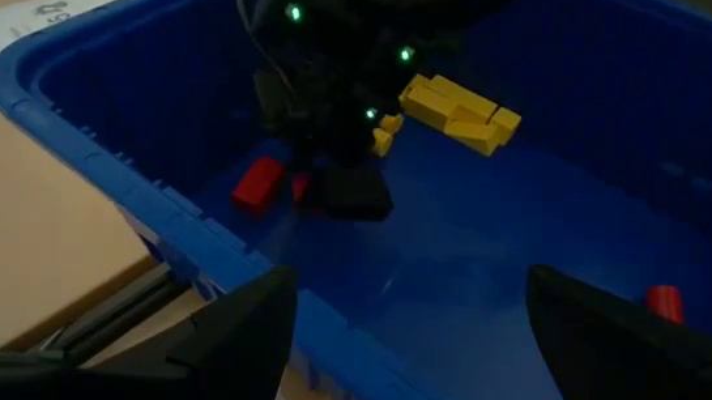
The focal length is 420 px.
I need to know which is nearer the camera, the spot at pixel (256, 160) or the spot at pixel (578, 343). The spot at pixel (578, 343).
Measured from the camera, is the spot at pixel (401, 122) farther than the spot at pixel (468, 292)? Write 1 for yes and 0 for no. 1
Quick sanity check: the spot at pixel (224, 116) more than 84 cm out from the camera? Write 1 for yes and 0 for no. 0
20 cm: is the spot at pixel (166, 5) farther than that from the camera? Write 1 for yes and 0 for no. 1
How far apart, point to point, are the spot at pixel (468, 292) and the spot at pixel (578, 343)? About 34 cm.
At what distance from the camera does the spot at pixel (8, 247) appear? About 46 cm.
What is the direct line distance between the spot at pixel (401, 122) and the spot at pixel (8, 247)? About 46 cm.
